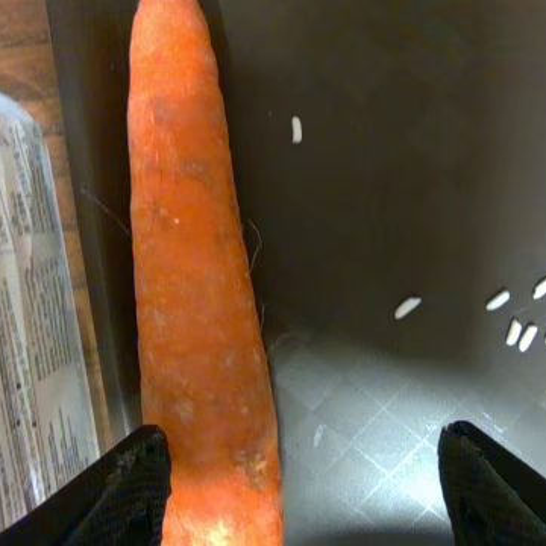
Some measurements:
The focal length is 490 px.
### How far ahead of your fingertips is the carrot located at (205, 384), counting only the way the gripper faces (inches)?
About 0.2 in.

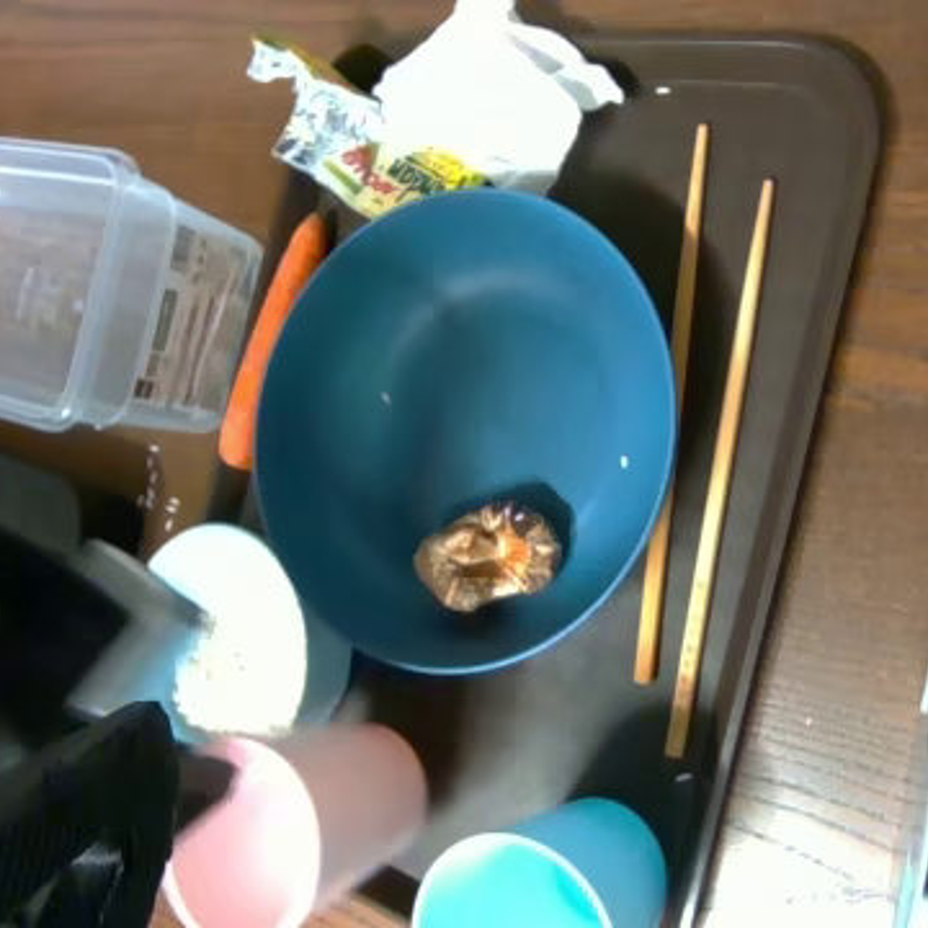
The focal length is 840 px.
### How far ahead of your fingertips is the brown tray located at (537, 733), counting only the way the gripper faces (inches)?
About 8.3 in.

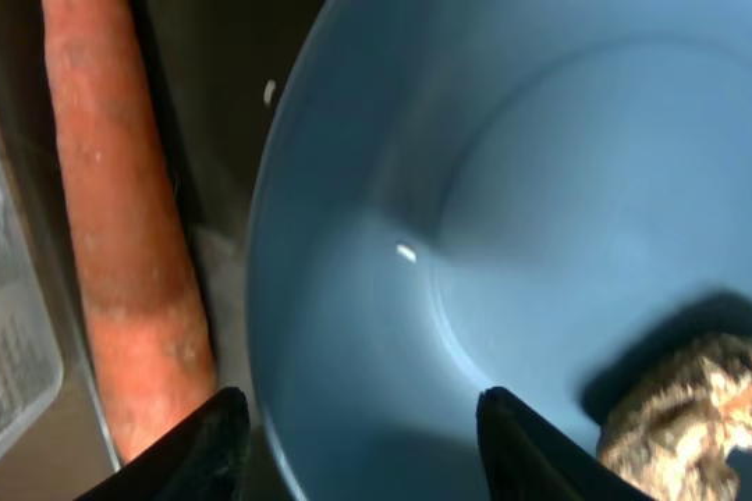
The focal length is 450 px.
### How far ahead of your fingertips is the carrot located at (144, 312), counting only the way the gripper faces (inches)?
About 0.8 in.

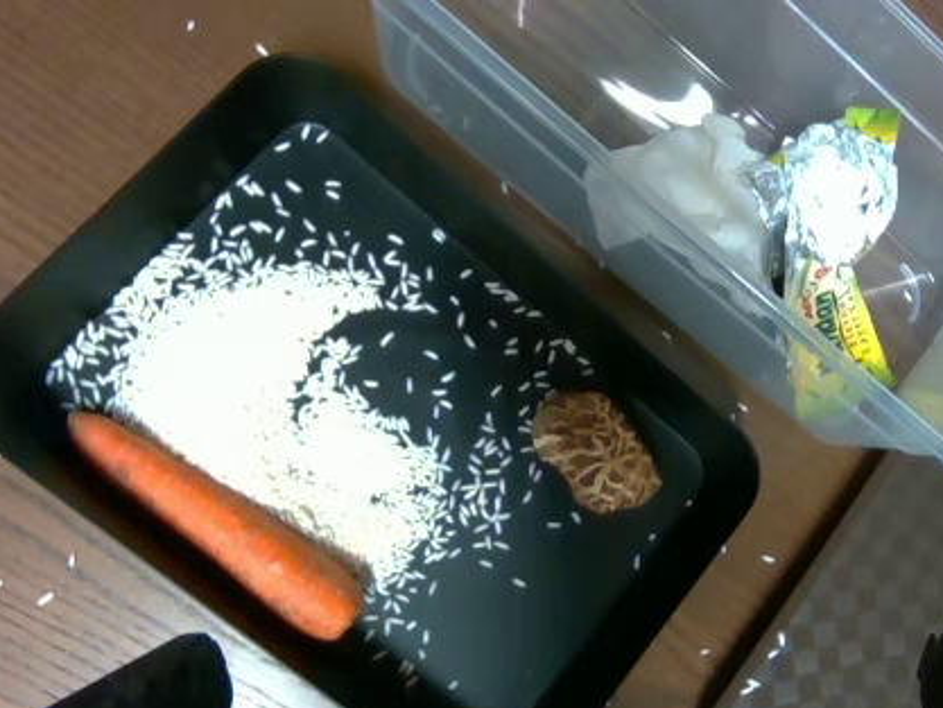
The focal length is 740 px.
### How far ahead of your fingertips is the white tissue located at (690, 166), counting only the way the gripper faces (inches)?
About 11.3 in.

